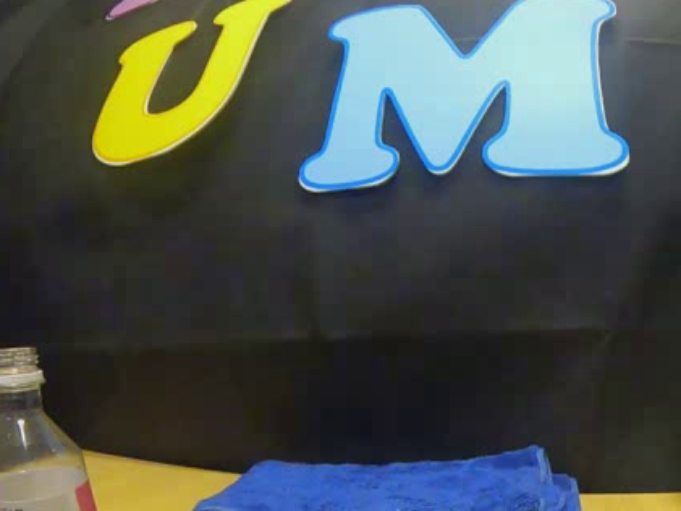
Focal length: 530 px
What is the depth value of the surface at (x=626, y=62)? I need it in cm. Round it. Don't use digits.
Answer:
Fifty-one centimetres.
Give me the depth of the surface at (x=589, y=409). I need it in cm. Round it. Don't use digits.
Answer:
Forty-five centimetres.
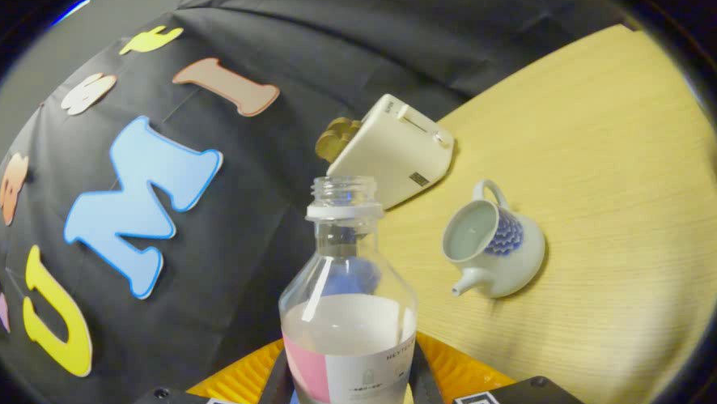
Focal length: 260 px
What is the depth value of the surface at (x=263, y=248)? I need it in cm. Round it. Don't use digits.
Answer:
Fifty-one centimetres.
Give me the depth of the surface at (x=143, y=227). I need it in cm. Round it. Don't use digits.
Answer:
Forty-one centimetres.
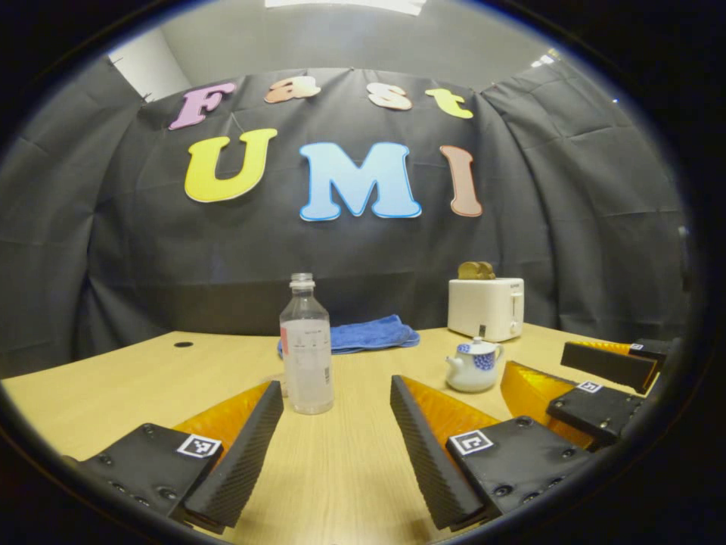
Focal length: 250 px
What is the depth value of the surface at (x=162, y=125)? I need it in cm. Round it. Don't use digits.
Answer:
Sixty-two centimetres.
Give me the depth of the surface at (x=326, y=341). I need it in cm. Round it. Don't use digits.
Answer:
Thirty centimetres.
